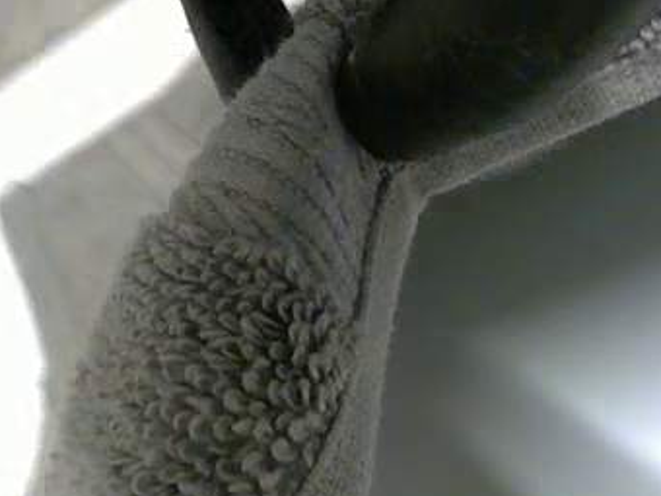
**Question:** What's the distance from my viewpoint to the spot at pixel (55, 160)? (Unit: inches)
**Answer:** about 18.8 inches

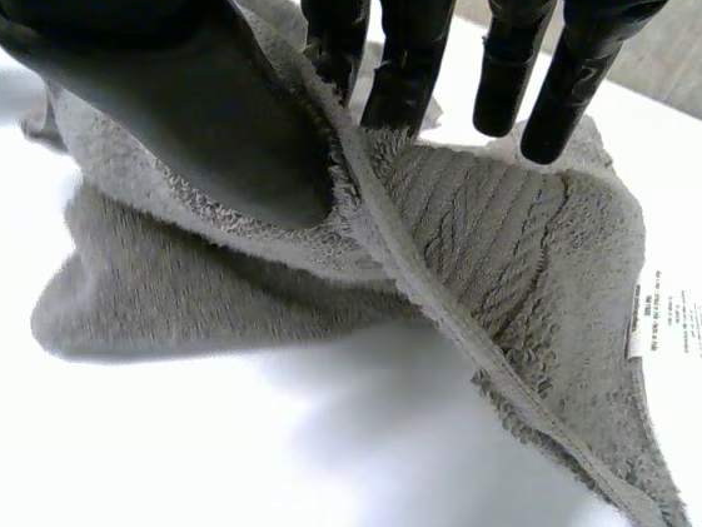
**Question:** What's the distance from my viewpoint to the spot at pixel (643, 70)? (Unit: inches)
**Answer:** about 24.7 inches

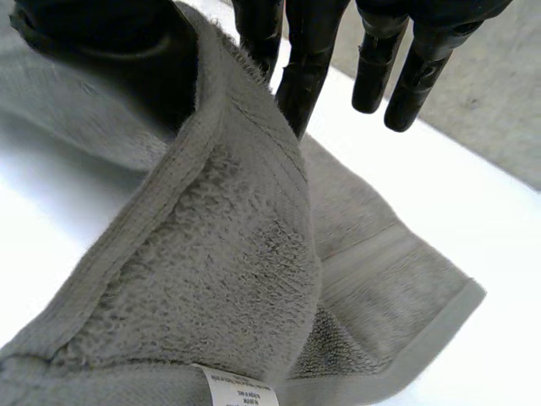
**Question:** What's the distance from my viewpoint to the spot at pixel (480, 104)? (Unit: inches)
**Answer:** about 23.6 inches

